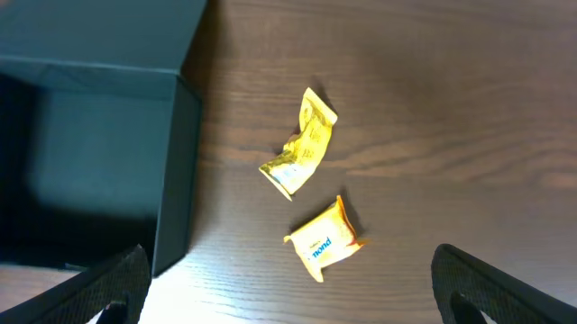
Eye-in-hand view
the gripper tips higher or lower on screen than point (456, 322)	higher
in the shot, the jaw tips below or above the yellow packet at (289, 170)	below
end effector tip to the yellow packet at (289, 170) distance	20.5 cm
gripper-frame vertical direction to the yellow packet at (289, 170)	down
